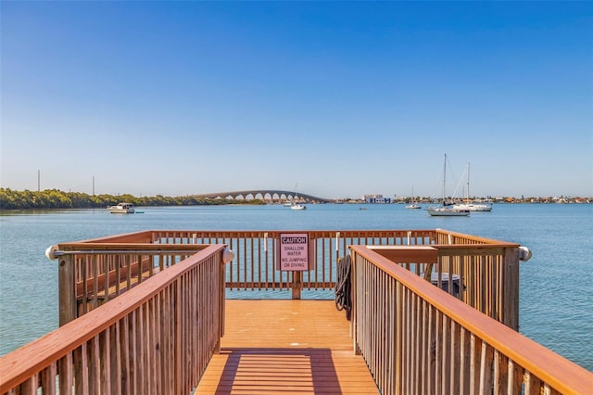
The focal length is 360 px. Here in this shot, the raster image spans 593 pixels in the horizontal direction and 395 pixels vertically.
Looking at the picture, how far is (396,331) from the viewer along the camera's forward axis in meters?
2.29

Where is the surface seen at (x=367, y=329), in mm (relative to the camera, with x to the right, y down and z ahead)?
(614, 1144, 3146)

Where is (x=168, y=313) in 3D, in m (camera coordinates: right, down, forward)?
(-0.74, 0.67, 2.09)

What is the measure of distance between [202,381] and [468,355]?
2.46 m

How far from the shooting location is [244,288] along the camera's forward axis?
5.90m

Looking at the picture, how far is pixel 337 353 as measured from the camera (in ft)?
12.2

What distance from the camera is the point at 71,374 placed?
1142 millimetres

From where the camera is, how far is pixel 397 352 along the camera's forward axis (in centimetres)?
226

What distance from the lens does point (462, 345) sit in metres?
1.40

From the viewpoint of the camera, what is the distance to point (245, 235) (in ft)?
19.0

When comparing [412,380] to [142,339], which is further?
[412,380]

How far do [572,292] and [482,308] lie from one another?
31.1 feet

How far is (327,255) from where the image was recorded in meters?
16.9

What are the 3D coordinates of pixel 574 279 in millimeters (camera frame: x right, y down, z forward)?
(9729, 2875, 12734)

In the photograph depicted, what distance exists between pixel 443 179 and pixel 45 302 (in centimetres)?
6195

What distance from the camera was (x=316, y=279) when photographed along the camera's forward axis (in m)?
5.73

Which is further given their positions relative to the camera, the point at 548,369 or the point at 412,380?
the point at 412,380

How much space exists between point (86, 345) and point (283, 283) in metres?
4.74

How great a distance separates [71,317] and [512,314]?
4754 mm

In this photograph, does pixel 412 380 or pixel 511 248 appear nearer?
pixel 412 380

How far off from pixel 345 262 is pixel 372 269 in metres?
1.24

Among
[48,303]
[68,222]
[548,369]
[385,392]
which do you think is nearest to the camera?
[548,369]

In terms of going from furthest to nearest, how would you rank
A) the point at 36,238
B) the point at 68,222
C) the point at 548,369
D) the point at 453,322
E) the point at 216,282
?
the point at 68,222 > the point at 36,238 > the point at 216,282 > the point at 453,322 > the point at 548,369
